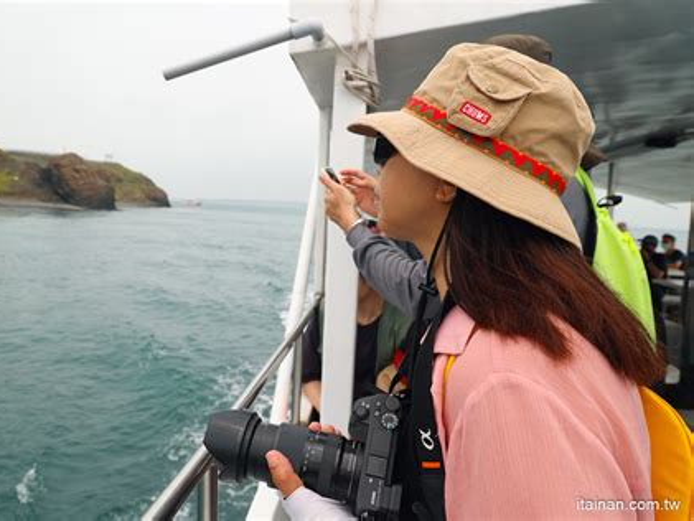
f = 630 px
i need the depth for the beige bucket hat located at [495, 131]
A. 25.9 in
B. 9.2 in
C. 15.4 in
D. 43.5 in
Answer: A. 25.9 in
